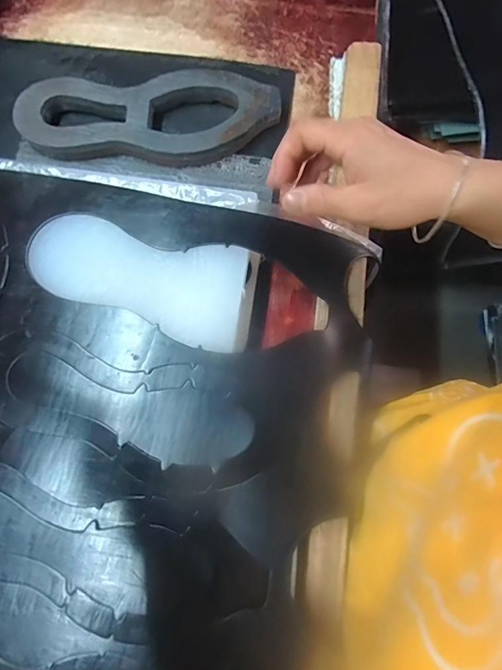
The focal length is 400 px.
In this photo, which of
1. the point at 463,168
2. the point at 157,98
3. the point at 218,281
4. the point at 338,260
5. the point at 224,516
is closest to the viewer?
the point at 463,168

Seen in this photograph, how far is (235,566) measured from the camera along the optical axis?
27.5 centimetres

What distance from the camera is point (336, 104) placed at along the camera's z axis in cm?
41.6

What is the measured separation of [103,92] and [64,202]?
133mm

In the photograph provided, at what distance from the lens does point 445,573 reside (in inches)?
7.38

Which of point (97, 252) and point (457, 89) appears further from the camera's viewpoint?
point (457, 89)

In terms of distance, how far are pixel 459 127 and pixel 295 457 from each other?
67.7cm

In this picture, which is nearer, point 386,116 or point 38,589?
point 38,589

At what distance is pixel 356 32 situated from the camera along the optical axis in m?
0.441

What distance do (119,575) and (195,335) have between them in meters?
0.174

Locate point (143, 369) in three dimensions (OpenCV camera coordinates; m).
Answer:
(-0.082, 0.027, 0.305)

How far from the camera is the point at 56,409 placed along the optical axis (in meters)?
0.300

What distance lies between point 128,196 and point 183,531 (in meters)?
0.266

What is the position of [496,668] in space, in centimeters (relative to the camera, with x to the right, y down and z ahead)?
(9.0, 12.2, 14.7)

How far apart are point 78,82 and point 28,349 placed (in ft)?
0.876

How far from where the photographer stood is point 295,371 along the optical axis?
0.323 m

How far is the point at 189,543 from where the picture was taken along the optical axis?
0.279 metres

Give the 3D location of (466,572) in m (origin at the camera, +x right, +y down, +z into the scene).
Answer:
(0.096, 0.105, 0.177)

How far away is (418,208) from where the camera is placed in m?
0.251

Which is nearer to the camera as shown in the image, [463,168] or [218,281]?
[463,168]

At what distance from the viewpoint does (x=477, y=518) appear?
0.188m

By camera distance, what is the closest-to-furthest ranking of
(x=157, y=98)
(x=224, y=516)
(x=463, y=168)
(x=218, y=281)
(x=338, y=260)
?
1. (x=463, y=168)
2. (x=224, y=516)
3. (x=218, y=281)
4. (x=338, y=260)
5. (x=157, y=98)

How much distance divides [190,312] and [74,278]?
0.099m
